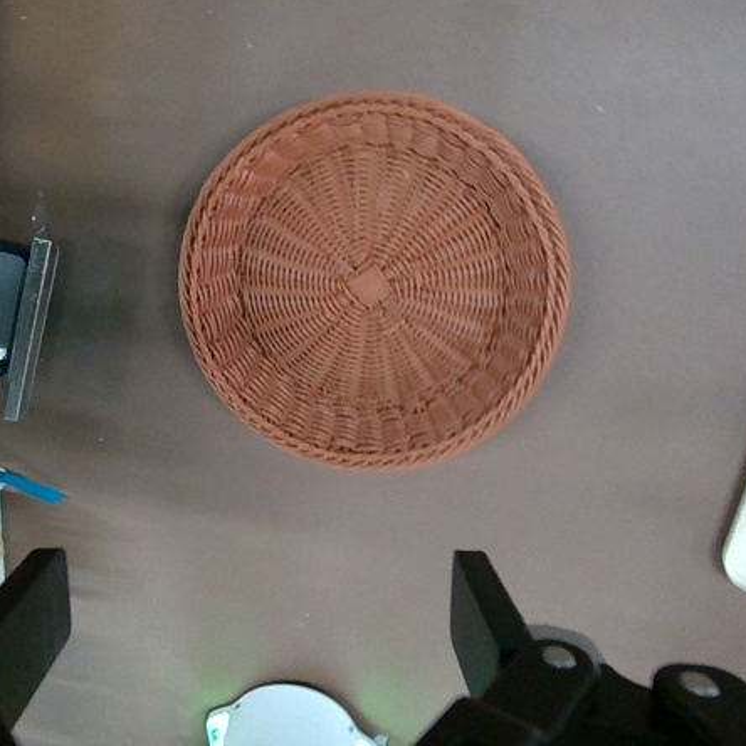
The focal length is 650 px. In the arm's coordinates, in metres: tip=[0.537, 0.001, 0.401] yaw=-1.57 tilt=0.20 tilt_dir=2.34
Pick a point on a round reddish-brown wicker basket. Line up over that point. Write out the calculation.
Round reddish-brown wicker basket: pixel (373, 271)
Going straight down, the gripper lands at: (364, 273)
Gap right in the picture ≈ 0.008 m
Gap up in the picture ≈ 0.002 m
Picture right, in the arm's axes = (cos(yaw), sin(yaw)) = (cos(-1.57), sin(-1.57)) = (0.001, -1.000)
Picture up, in the arm's axes = (-sin(yaw), cos(yaw)) = (1.000, 0.001)
Move = gap right * picture right + gap up * picture up = 0.008 * (0.001, -1.000) + 0.002 * (1.000, 0.001) = (0.002, -0.008) m
Goal = tip + move = (0.537, 0.001) + (0.002, -0.008) = (0.539, -0.007) m
Distance to move = sqrt(0.002^2 + (-0.008)^2) = 0.008 m
Lined up to begin with (within 0.02 m)? 0.008 < 0.02, so yes
